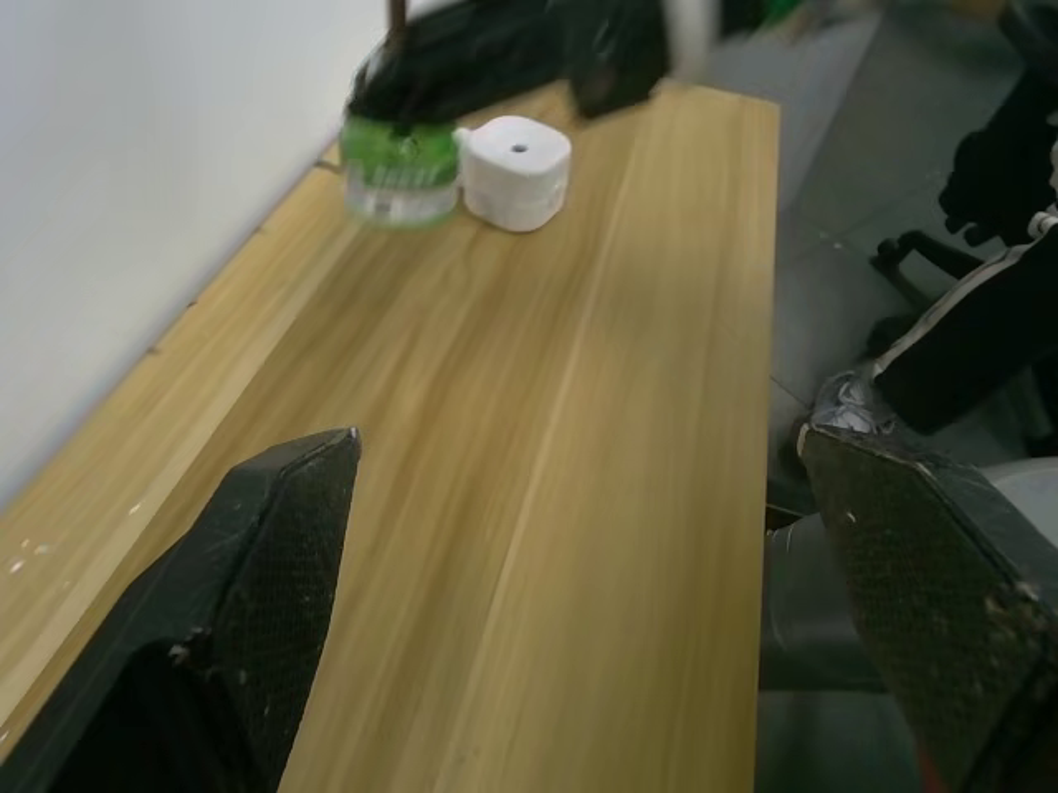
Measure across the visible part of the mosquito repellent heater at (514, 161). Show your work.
True size ≈ 7.0 cm
Edges: (514, 116), (514, 232)
Size in the image = 232 - 116 = 116 px
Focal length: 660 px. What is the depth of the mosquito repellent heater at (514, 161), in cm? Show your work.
Depth = focal length × true size / size in the image = 660 × 7.0 / 116 = 39.8 cm
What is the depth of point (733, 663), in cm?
24.3
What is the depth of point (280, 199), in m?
0.405
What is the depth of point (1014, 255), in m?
0.833
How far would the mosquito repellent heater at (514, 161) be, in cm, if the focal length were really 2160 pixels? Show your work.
Depth = focal length × true size / size in the image = 2160 × 7.0 / 116 = 130.3 cm
